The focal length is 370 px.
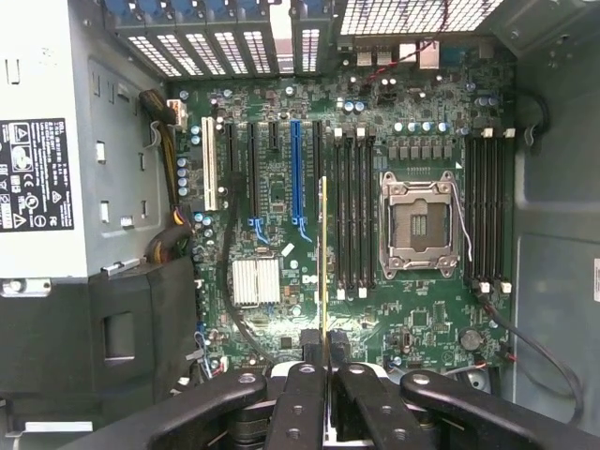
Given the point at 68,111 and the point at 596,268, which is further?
the point at 596,268

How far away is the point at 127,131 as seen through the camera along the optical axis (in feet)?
0.90

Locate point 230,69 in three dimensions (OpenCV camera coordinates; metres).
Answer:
(-0.061, -0.142, 0.326)

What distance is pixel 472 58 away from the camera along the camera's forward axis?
0.34 m

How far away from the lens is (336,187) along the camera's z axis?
352 mm

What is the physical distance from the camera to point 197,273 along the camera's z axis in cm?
36.3

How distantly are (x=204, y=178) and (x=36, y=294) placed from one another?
0.548ft

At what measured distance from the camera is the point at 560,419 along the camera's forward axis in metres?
0.30

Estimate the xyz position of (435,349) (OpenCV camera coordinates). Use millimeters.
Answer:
(136, 119, 366)

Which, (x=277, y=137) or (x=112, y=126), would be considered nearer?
(x=112, y=126)

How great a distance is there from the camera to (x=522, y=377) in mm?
346

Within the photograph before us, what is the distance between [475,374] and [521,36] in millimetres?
317

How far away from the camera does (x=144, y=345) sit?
0.24 m

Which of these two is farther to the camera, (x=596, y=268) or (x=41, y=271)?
(x=596, y=268)

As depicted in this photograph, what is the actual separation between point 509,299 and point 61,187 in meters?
0.39

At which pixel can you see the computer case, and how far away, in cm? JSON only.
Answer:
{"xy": [552, 281], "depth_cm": 30.3}

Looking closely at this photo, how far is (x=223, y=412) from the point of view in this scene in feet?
0.31

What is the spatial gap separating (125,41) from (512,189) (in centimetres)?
35.5
